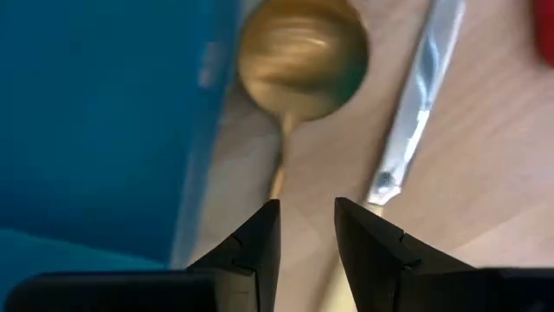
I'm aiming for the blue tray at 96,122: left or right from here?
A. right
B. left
B
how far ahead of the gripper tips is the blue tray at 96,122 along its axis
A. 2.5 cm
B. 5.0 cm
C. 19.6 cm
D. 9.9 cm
A
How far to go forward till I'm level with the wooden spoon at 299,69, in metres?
0.019 m
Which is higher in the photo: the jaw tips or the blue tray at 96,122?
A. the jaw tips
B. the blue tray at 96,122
B
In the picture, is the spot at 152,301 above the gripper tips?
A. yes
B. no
B
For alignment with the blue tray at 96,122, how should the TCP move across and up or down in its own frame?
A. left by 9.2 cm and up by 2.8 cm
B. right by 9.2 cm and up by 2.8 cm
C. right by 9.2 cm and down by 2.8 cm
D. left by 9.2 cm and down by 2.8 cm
A
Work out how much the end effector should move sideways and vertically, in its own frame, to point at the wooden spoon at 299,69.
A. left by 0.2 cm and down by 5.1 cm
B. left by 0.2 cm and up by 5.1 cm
B
